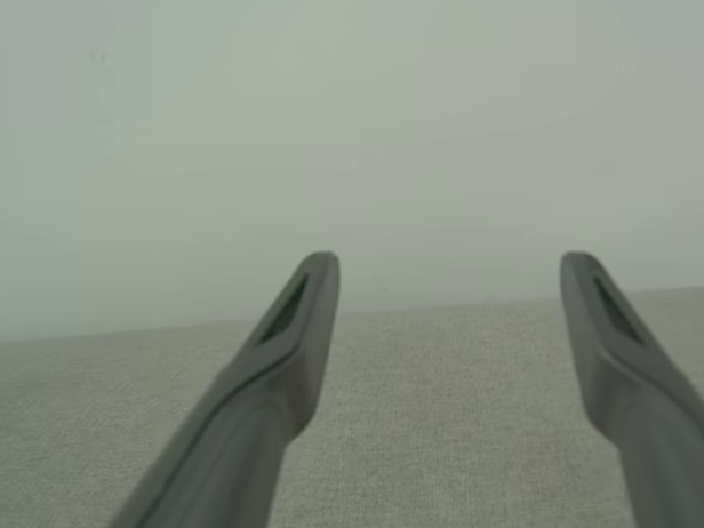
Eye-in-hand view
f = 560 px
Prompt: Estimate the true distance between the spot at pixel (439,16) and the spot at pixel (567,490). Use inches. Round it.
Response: Estimated: 19 in.

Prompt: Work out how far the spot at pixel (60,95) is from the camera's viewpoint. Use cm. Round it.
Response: 70 cm from the camera.

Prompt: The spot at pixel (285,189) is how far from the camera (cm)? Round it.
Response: Maybe 68 cm.

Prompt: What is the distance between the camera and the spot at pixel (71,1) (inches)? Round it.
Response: 26 in or so.

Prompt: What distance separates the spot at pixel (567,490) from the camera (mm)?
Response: Maybe 278 mm.

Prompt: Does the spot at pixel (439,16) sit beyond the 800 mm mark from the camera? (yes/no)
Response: No.

